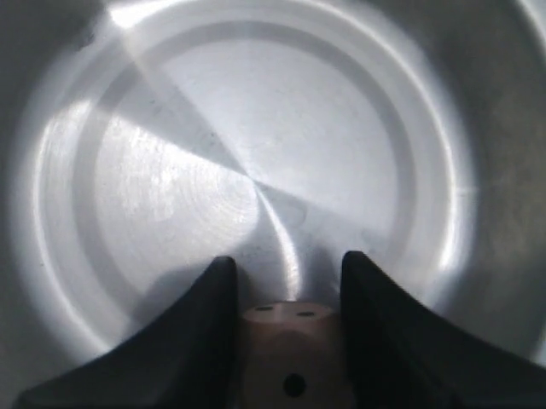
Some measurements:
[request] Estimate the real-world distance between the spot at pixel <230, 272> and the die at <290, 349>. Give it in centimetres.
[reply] Estimated: 2.4 centimetres.
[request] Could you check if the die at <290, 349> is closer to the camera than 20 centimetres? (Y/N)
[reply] Y
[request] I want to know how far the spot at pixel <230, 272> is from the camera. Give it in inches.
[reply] 4.2 inches from the camera.
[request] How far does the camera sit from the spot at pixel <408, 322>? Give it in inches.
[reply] I'd say 3.1 inches.
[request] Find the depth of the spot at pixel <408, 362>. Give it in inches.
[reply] I'd say 2.5 inches.
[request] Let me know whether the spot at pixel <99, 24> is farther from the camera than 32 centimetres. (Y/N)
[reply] N
